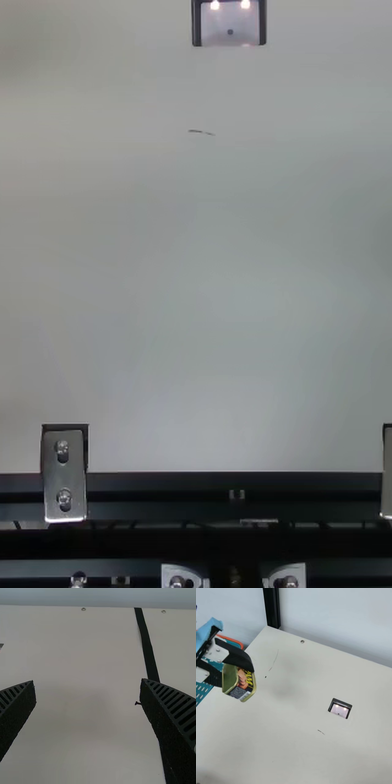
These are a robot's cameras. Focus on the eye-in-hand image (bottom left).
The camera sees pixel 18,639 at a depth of 416 millimeters.
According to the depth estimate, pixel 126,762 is 246 millimeters from the camera.
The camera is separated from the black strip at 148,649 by 400 millimeters.
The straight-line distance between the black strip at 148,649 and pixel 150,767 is 271 millimeters.
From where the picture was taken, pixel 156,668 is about 362 millimeters away.
